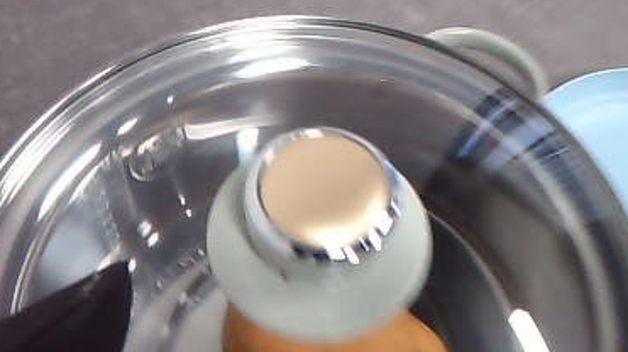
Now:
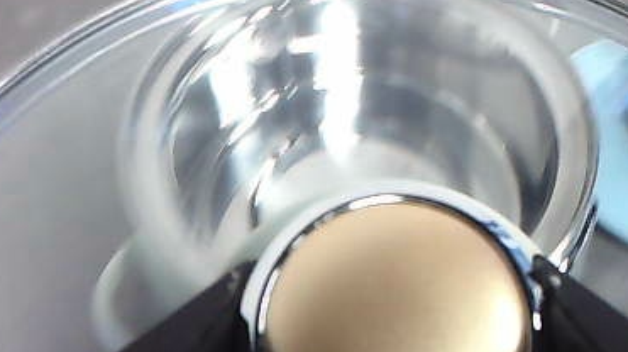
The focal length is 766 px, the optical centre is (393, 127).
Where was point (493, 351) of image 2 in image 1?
moved
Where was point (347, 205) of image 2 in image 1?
moved
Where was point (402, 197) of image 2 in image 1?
moved
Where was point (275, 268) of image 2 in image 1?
moved
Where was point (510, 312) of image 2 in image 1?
moved
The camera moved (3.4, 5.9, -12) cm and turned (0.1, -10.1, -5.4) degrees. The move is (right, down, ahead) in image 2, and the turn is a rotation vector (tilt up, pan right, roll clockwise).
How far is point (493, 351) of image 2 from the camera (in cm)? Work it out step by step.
Match in image 1: it moved, so can't triangulate
Depth ≈ 10.3 cm
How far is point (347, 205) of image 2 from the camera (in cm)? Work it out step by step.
Match in image 1: it moved, so can't triangulate
Depth ≈ 11.3 cm
